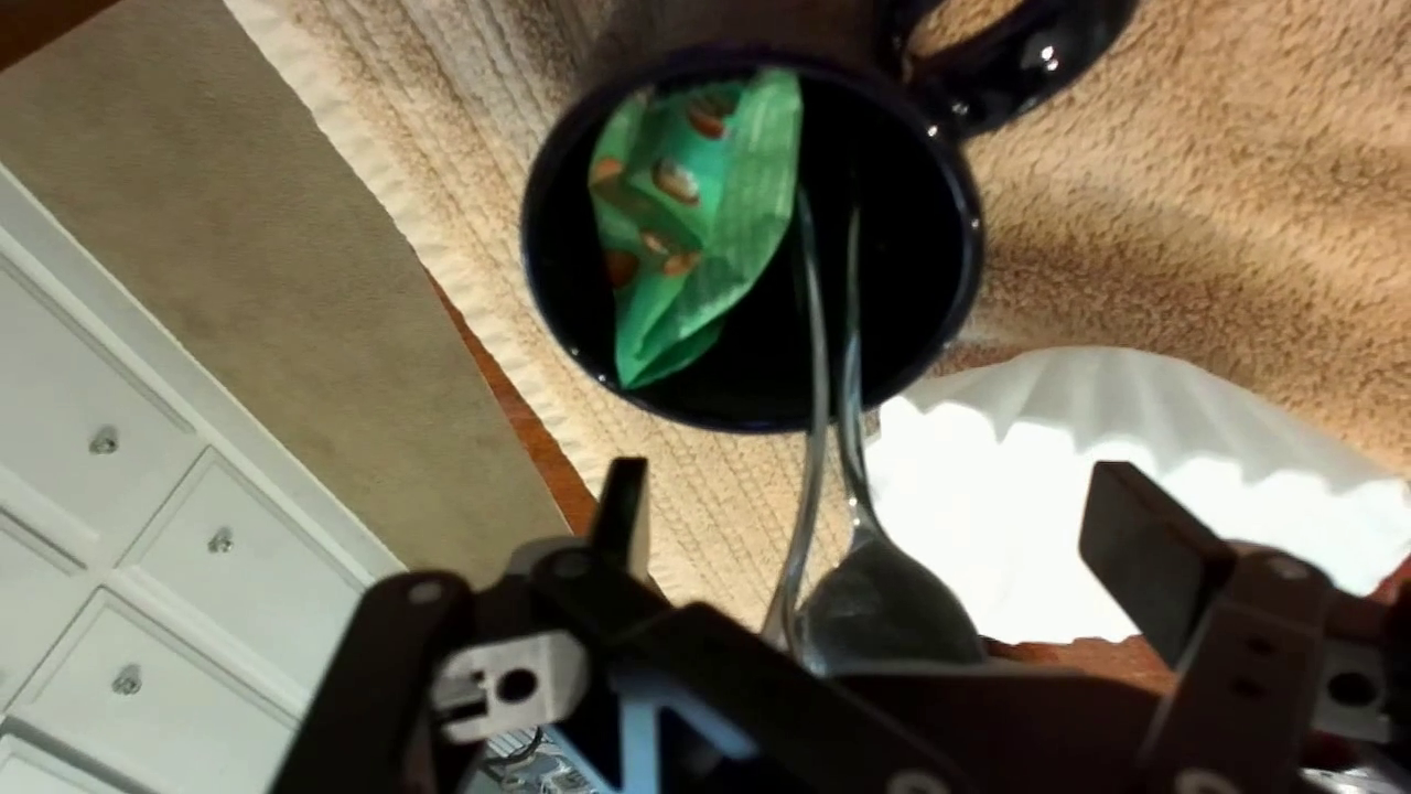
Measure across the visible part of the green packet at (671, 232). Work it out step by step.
Real size: about 3.9 cm
Edge pixels: (601, 244), (792, 214)
Apparent size = sqrt((792 - 601)^2 + (244 - 214)^2) = 193 px
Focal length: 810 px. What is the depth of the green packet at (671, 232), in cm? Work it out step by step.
Depth = focal length * real size / apparent size = 810 * 3.9 / 193 = 16.4 cm
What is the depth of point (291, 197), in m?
1.201
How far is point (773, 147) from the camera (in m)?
0.137
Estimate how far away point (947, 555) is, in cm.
26.6
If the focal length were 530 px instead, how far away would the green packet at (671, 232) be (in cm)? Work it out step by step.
Depth = focal length * real size / apparent size = 530 * 3.9 / 193 = 10.7 cm
